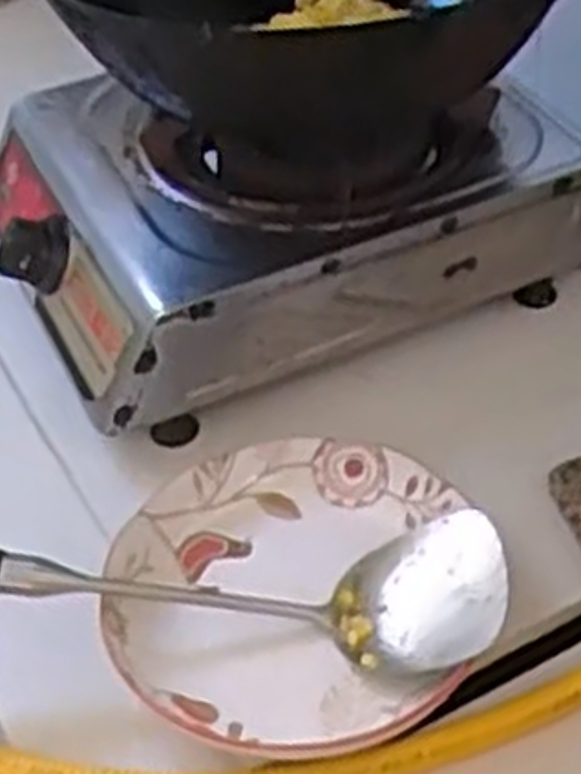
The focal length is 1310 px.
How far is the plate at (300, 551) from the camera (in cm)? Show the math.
Edge pixels: (115, 666), (465, 668)
True size: about 19.2 cm
Apparent size = sqrt((465 - 115)^2 + (668 - 666)^2) = 350 px
Distance = focal length * true size / apparent size = 1310 * 19.2 / 350 = 71.9 cm
